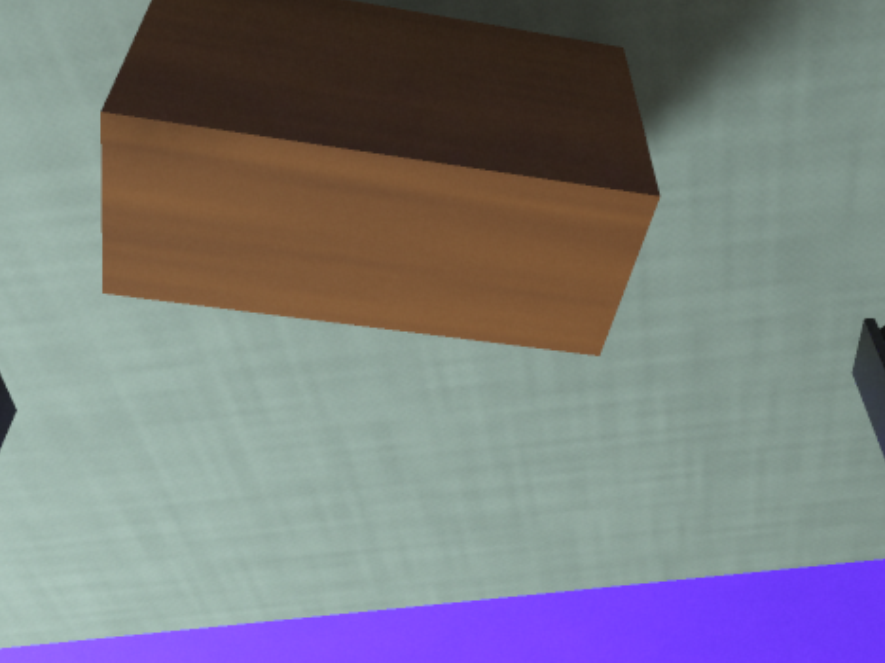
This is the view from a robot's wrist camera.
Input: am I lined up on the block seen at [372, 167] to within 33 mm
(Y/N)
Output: Y
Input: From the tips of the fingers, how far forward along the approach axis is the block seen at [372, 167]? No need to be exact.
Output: roughly 25 mm
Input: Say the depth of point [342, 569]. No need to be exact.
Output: roughly 274 mm
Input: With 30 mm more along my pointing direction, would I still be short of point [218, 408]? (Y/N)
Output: Y
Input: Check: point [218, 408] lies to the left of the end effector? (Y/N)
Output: Y
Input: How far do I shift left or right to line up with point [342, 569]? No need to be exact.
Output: left by 29 mm
